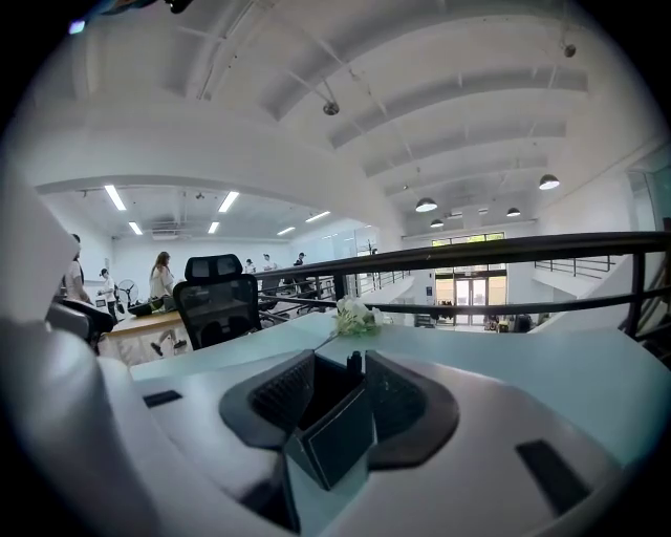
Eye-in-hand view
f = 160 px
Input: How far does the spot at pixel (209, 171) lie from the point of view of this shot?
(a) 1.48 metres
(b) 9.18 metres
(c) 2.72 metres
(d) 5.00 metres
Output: (a) 1.48 metres
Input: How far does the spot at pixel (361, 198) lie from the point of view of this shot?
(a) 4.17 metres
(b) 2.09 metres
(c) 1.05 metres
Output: (a) 4.17 metres
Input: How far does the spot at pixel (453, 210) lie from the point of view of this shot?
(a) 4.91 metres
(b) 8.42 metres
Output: (a) 4.91 metres
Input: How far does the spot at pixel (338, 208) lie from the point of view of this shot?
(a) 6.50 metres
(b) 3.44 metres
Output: (b) 3.44 metres
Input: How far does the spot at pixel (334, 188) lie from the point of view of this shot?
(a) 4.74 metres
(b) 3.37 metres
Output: (b) 3.37 metres
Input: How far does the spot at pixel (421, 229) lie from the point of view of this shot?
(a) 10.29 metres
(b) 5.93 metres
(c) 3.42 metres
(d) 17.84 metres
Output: (b) 5.93 metres
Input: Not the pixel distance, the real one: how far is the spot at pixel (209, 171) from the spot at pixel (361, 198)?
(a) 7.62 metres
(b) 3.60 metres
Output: (b) 3.60 metres
